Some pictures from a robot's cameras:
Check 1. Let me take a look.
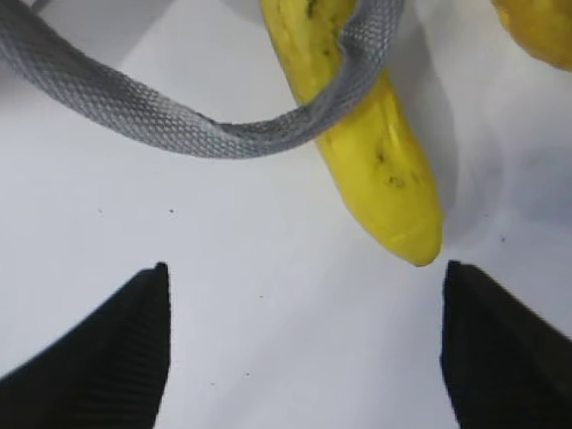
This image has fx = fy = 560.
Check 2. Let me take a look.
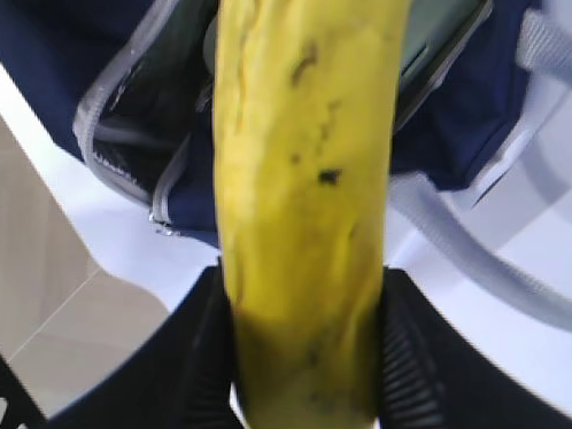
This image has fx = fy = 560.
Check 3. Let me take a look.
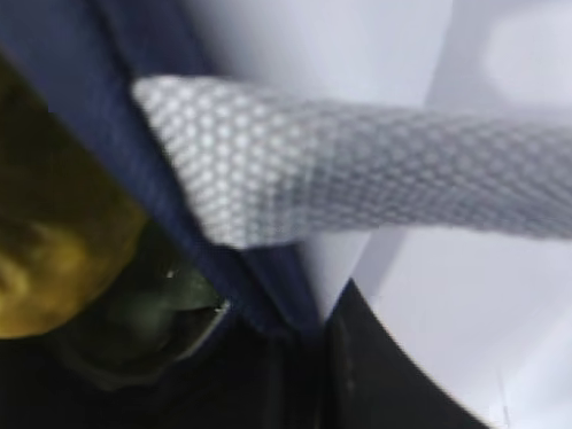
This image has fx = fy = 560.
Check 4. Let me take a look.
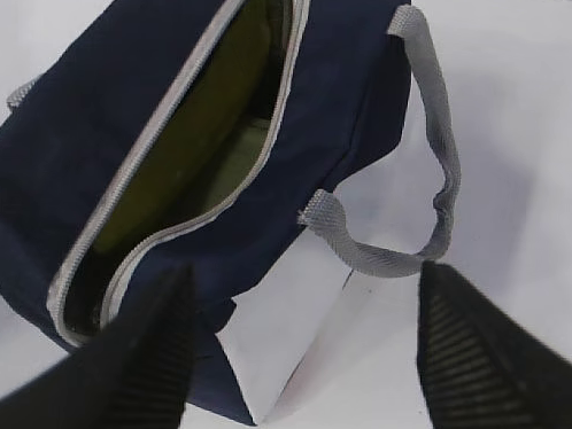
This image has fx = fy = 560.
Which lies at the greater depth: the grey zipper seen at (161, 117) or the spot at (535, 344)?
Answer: Probably the grey zipper seen at (161, 117).
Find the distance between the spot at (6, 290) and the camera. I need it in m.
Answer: It's about 0.25 metres away.
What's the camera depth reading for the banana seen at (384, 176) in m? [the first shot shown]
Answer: The banana seen at (384, 176) sits about 0.19 metres away.
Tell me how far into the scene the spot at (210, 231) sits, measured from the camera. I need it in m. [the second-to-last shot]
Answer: The spot at (210, 231) sits about 0.10 metres away.
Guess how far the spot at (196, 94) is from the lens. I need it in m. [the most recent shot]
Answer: The spot at (196, 94) sits about 0.34 metres away.
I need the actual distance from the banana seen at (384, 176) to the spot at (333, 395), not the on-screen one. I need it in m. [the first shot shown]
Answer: Looks like 0.12 metres.
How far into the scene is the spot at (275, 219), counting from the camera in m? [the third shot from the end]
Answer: About 0.09 metres from the camera.
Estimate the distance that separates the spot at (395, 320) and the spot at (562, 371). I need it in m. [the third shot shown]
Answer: It comes to 0.07 metres.
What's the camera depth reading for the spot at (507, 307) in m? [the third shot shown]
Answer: Close to 0.23 metres.
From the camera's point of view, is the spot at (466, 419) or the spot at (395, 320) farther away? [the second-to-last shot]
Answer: The spot at (395, 320) lies farther out.
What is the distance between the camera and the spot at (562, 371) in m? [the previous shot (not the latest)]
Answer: About 0.23 metres.
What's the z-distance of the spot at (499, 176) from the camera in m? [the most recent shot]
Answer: It's roughly 0.45 metres from the lens.
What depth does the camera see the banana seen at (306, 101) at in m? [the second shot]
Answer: Somewhere near 0.08 metres.
